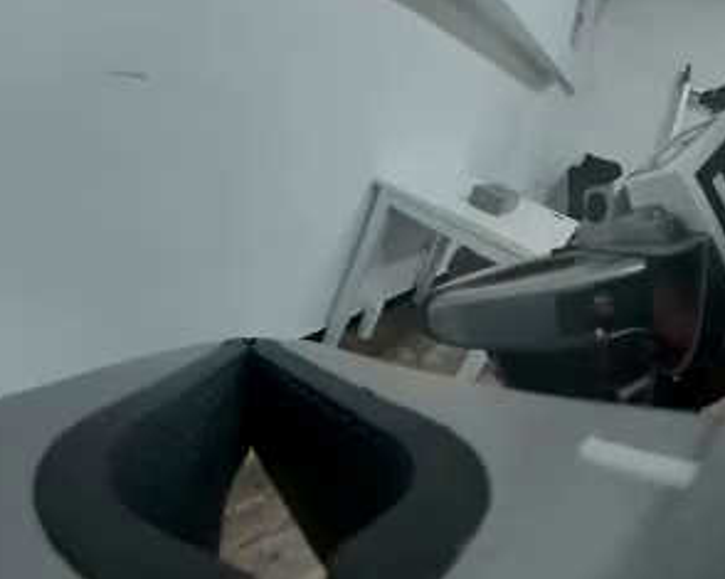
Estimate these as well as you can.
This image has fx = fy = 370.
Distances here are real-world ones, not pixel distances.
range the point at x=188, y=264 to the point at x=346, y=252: 2.1 feet
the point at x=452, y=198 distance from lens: 4.4 feet
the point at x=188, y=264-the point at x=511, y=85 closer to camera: The point at x=188, y=264
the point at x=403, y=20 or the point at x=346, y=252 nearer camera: The point at x=403, y=20
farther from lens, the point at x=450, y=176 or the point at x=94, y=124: The point at x=450, y=176
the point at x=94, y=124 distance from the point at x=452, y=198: 3.8 feet
